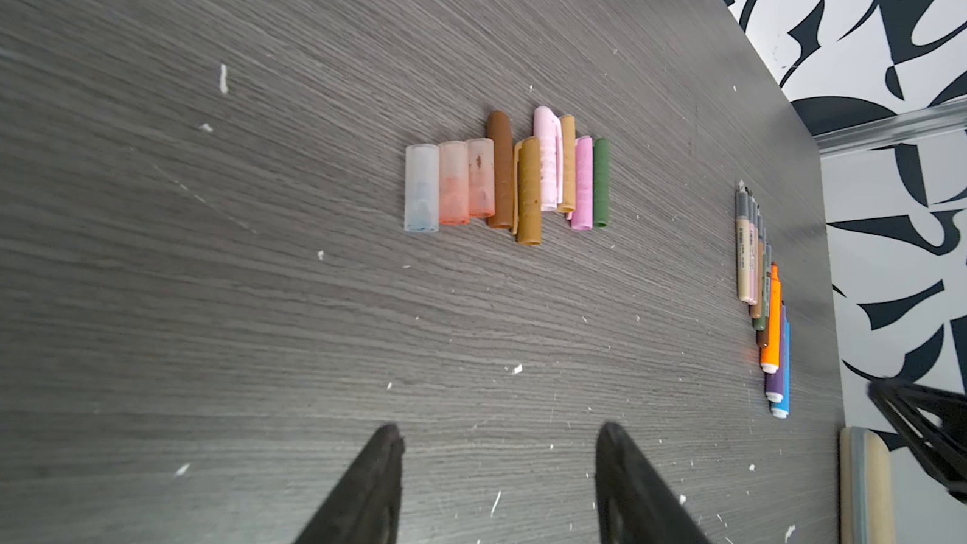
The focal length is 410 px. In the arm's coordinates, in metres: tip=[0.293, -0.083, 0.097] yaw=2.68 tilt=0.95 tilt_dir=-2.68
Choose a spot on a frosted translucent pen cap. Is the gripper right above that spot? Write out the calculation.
Frosted translucent pen cap: pixel (422, 155)
Going straight down, the gripper lands at: (346, 400)
Gap right in the picture: about 0.022 m
Gap up in the picture: about 0.096 m
Picture right, in the arm's axes = (cos(yaw), sin(yaw)) = (cos(2.68), sin(2.68)) = (-0.895, 0.445)
Picture up, in the arm's axes = (-sin(yaw), cos(yaw)) = (-0.445, -0.895)
Move = gap right * picture right + gap up * picture up = 0.022 * (-0.895, 0.445) + 0.096 * (-0.445, -0.895) = (-0.062, -0.076) m
Target = tip + move = (0.293, -0.083) + (-0.062, -0.076) = (0.231, -0.159) m
Distance to move = sqrt((-0.062)^2 + (-0.076)^2) = 0.098 m
Lined up (within 0.02 m)? 0.098 >= 0.02, so no
